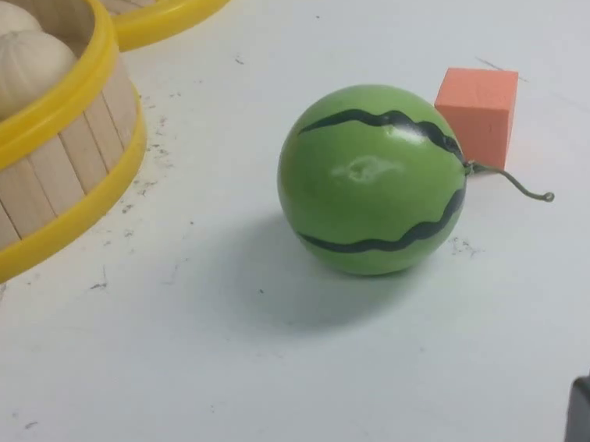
Which side of the photo, bottom or top, should a crop start from so that the orange block located at <476, 98> disappears before the green ball?
Answer:
top
Along the image's horizontal, which way should someone push the green ball to move it toward the orange block located at <476, 98>, right or left?
Answer:
right
Sweeping the green ball closer to the orange block located at <476, 98>: fingers go on which side of the green ball, right or left, in the camera view?
Answer:
left
